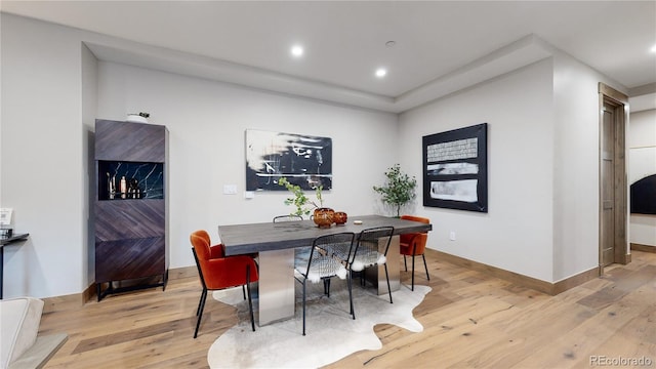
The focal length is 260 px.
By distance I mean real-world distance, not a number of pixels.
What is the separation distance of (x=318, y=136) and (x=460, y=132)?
221 cm

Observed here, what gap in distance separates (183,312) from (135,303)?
612 millimetres

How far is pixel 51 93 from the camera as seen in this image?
8.31 feet

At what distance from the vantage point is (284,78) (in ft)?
11.8

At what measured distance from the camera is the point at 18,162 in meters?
2.43

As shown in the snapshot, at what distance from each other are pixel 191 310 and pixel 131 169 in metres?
1.89

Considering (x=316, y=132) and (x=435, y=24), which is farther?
(x=316, y=132)

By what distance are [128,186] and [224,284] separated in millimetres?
1921

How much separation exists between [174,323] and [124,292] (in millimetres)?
1102

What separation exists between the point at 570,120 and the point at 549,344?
258cm

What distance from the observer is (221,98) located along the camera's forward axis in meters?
3.67

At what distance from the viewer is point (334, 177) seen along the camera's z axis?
454cm

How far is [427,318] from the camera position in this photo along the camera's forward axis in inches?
95.1

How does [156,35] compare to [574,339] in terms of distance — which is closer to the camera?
[574,339]

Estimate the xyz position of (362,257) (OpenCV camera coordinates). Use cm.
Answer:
(36, 77, 270)

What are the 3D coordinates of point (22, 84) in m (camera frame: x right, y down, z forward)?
(-2.89, -0.94, 2.44)

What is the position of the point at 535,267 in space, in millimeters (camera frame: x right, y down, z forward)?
(2453, 975, 3059)

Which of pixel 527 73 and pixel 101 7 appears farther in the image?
pixel 527 73

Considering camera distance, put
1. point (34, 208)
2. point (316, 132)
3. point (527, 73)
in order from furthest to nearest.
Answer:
point (316, 132) > point (527, 73) > point (34, 208)

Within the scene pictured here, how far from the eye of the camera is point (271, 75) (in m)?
3.51

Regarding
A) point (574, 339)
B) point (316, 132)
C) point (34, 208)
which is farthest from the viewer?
point (316, 132)

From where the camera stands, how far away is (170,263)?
3.38 metres

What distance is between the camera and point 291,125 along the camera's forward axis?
415 centimetres
